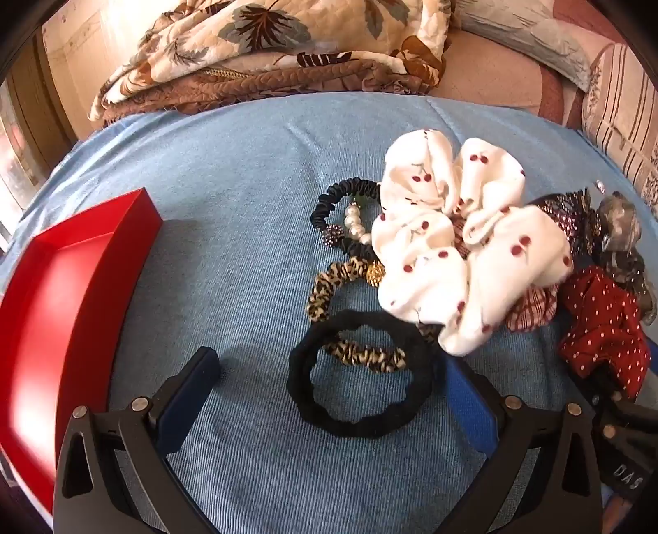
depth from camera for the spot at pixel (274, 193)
17.7 cm
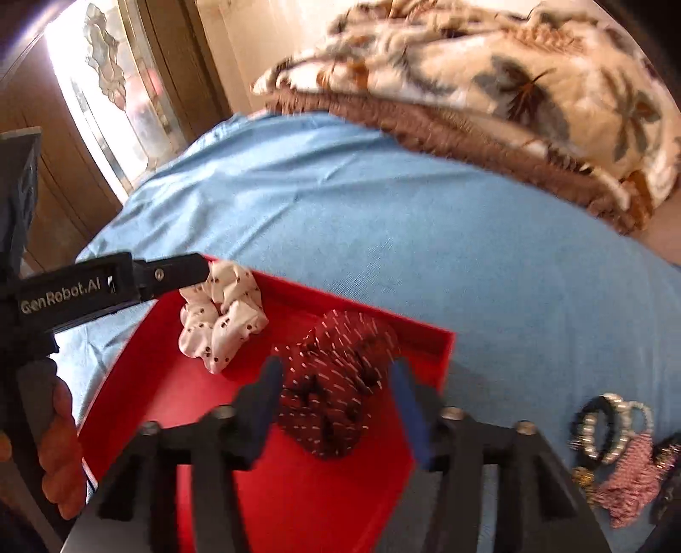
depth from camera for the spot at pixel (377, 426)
15.0 cm
